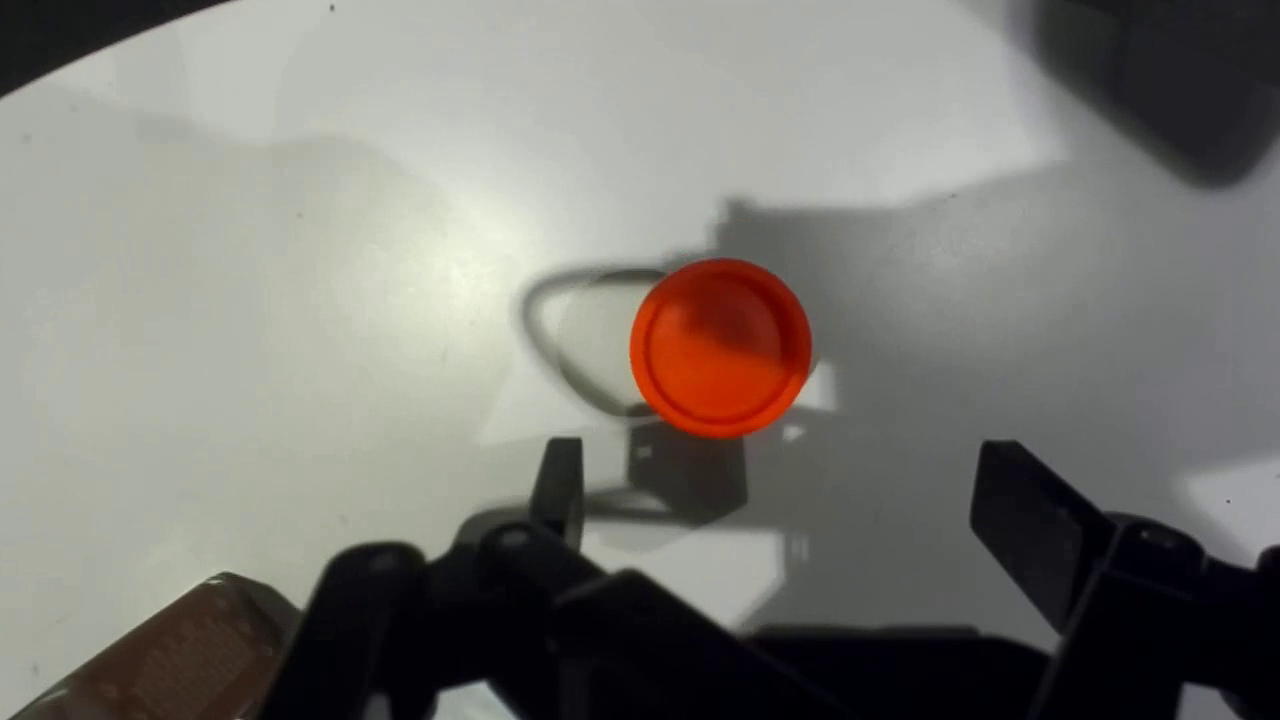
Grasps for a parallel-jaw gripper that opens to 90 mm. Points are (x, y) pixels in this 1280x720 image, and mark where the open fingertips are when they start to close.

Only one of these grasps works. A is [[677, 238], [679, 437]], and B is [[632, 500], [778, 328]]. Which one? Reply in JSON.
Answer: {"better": "A", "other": "finger_hits_object"}

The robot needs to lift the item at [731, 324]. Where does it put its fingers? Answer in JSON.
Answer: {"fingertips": [[635, 424], [790, 254]]}

